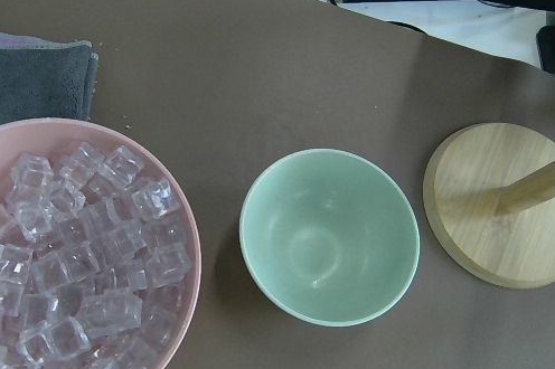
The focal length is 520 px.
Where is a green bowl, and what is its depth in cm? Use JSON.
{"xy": [329, 226], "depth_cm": 42.6}
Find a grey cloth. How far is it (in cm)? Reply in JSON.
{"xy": [3, 77], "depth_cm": 45.2}
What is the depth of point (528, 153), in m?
0.462
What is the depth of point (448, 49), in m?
0.504
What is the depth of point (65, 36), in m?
0.478
